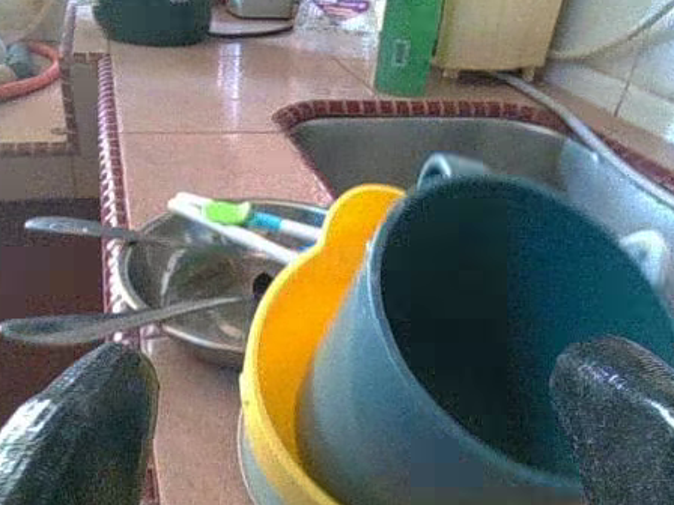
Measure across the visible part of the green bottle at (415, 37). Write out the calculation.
Physical size ≈ 5.9 cm
Edge pixels: (380, 33), (435, 40)
Size in pixels = √((435 − 380)² + (40 − 33)²) = 55 px
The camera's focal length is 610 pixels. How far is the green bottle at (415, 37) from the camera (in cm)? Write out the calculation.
Distance = focal length × physical size / size in pixels = 610 × 5.9 / 55 = 65.4 cm
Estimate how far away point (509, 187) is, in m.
0.156
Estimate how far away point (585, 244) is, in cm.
16.0
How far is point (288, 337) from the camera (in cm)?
19.5
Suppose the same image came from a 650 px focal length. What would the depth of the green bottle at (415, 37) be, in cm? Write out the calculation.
Distance = focal length × physical size / size in pixels = 650 × 5.9 / 55 = 69.7 cm
